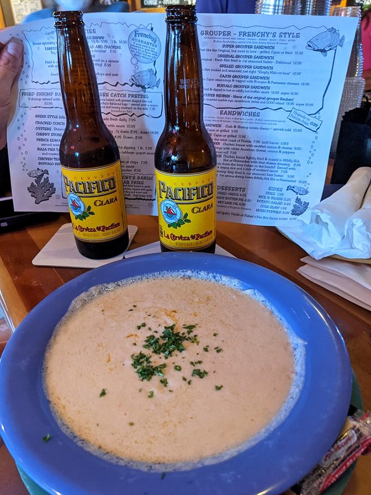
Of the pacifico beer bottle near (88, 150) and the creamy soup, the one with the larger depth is the pacifico beer bottle.
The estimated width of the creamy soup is 18 cm.
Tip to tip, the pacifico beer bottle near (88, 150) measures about 23 cm.
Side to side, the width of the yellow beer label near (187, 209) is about 7 cm.
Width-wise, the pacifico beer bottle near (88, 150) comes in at 5 cm.
